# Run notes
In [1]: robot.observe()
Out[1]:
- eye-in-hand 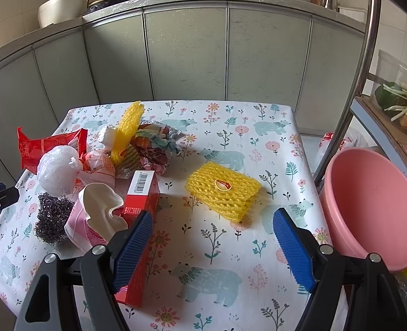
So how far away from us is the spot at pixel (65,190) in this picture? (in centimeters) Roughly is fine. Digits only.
18
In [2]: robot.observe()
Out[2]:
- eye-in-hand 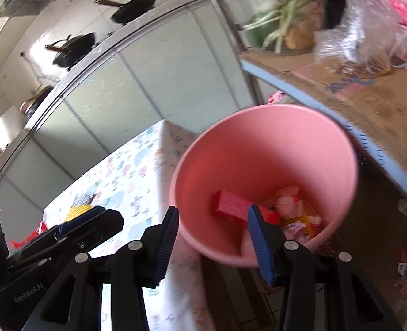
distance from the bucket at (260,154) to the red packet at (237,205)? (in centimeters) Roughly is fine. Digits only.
10
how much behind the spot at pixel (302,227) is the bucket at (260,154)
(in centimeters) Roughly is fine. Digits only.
5
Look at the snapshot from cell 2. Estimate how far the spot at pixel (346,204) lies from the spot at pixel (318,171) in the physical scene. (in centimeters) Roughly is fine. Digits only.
16
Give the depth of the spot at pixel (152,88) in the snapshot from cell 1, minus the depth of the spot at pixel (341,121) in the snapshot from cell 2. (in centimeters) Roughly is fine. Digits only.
76
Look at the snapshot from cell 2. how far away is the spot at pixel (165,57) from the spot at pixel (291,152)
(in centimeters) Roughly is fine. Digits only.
78
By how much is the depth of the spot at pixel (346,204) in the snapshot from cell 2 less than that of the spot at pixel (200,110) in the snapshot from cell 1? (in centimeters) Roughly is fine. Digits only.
22
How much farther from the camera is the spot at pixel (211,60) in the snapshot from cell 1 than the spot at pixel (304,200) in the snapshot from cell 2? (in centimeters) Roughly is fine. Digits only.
48
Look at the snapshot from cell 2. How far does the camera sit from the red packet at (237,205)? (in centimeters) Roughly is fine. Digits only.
30
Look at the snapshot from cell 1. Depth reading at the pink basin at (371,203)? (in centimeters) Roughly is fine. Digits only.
27
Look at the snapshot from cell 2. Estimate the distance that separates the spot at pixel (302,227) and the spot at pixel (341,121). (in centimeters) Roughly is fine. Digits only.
19
